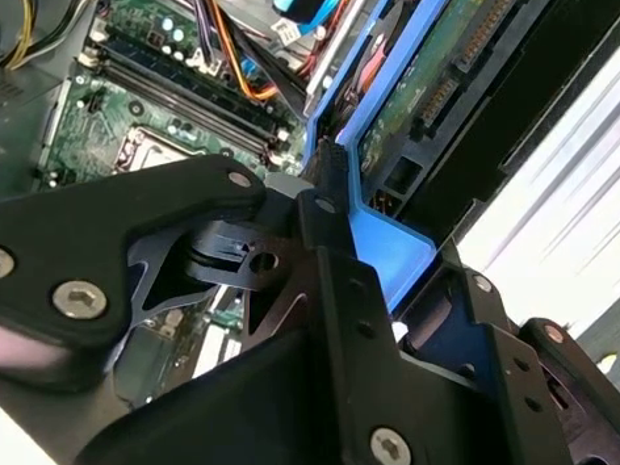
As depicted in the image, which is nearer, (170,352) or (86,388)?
(86,388)

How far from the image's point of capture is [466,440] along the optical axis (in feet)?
0.256

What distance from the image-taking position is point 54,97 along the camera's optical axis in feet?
1.327

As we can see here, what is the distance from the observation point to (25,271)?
6.9 cm

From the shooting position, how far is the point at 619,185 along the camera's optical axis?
42.9 centimetres

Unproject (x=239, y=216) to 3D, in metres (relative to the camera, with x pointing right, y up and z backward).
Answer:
(-0.014, 0.003, -0.104)

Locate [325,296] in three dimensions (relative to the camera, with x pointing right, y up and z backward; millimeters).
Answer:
(3, -10, -84)

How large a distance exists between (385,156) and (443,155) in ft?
0.049

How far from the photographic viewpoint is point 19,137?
1.242 ft

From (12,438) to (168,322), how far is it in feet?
1.400

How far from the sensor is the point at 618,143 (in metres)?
0.410

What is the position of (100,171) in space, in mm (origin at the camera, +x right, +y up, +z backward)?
(-170, 50, -432)

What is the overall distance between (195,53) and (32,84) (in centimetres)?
12.5

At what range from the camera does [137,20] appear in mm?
369

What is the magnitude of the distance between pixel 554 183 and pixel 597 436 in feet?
1.242

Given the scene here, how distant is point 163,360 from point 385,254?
0.357 m

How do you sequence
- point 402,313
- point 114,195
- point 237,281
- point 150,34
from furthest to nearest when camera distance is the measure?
1. point 150,34
2. point 402,313
3. point 237,281
4. point 114,195

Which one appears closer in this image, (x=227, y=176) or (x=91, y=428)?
(x=91, y=428)

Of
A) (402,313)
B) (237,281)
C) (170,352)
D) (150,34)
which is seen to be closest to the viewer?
(237,281)

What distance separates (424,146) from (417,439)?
81 mm

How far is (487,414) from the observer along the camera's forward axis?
84 mm

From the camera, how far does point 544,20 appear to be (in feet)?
0.367

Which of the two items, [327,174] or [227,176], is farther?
[327,174]
